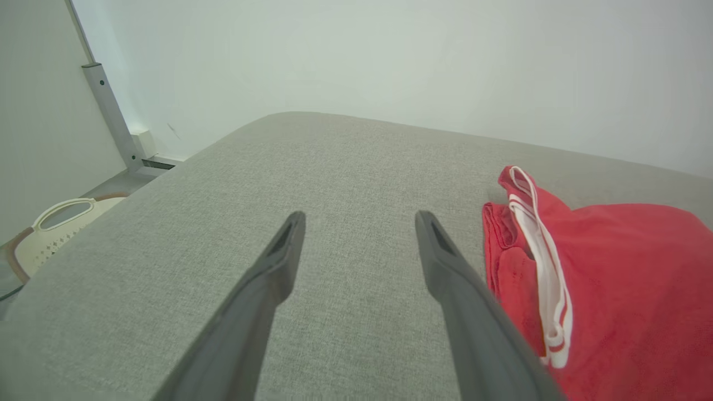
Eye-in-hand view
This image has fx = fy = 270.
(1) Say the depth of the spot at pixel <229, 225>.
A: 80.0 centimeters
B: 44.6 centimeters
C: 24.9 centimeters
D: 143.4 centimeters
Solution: C: 24.9 centimeters
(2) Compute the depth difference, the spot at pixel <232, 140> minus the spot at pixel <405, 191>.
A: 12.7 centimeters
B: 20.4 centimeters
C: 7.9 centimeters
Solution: A: 12.7 centimeters
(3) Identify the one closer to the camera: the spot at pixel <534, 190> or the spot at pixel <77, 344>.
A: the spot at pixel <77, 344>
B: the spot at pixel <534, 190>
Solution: A: the spot at pixel <77, 344>
